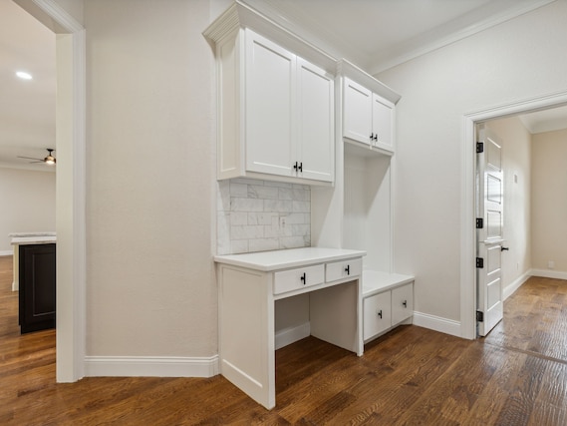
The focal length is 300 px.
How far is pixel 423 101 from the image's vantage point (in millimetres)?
3161

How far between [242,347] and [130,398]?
753mm

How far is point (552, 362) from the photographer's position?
2355 mm

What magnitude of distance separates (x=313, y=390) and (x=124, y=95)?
246 centimetres

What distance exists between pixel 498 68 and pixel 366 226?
1.96 meters

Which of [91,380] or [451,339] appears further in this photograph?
[451,339]

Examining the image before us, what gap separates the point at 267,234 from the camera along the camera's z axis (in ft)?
8.48

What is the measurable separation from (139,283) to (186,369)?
28.0 inches

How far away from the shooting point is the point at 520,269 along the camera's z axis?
508 centimetres

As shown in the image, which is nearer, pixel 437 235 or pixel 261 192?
pixel 261 192

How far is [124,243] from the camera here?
2169 millimetres

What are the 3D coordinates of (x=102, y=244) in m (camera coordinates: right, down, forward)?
(-1.32, 0.23, 2.17)

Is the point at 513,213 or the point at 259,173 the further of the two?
the point at 513,213

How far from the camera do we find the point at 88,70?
2.17 m

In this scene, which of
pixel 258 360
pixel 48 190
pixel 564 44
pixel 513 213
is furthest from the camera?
pixel 48 190

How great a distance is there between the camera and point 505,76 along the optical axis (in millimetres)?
2613

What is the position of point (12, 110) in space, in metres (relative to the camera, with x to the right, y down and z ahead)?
(-4.23, -1.60, 4.69)

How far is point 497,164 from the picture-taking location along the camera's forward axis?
128 inches

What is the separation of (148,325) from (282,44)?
7.55 ft

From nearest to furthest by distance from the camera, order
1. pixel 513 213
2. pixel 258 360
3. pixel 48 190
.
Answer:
pixel 258 360, pixel 513 213, pixel 48 190

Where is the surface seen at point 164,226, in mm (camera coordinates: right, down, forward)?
(-857, 101, 2163)

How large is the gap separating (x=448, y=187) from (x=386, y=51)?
5.50 feet

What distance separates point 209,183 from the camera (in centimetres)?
222
